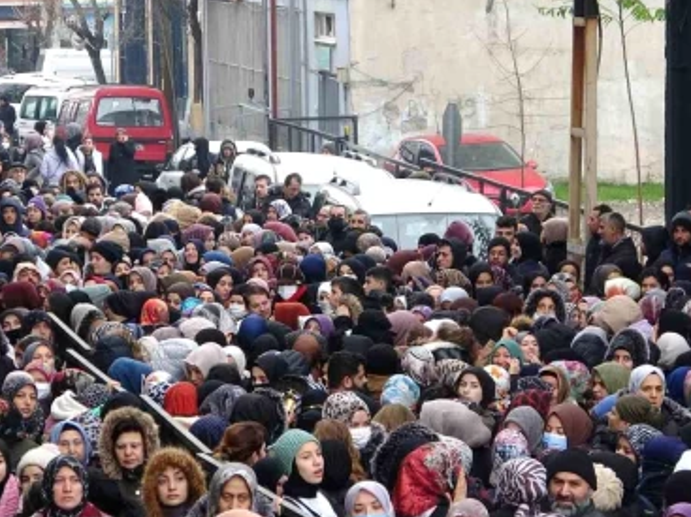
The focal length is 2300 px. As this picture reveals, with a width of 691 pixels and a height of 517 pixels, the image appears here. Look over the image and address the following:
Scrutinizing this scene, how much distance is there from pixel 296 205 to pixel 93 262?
5992 mm

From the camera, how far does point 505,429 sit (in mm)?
10551

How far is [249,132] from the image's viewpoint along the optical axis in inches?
1755

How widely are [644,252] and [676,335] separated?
199 inches

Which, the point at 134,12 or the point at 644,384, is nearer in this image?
the point at 644,384

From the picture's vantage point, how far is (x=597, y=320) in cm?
1461

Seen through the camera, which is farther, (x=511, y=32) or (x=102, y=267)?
(x=511, y=32)

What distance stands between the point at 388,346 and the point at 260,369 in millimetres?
777

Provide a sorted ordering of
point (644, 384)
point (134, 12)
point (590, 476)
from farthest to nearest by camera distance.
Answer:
point (134, 12) > point (644, 384) > point (590, 476)

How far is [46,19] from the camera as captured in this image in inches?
2970

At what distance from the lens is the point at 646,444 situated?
33.4ft

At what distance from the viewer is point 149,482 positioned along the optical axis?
8.98 metres

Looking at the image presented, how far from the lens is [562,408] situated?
10.9 metres

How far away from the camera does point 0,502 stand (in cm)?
986

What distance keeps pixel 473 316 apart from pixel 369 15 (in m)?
23.7

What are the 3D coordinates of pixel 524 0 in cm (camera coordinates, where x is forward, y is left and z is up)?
(3805, -294, 425)

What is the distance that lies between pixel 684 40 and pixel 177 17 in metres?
34.1

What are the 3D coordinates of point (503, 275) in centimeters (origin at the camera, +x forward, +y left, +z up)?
(1746, -120, -13)

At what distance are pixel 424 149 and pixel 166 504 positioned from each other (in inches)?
897

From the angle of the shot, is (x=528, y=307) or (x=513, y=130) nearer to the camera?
(x=528, y=307)

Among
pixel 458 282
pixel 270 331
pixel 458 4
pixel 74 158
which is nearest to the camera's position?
pixel 270 331

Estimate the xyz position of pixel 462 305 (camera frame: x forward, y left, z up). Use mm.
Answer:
(15525, -785, -317)

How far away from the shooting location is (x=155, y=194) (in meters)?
25.0
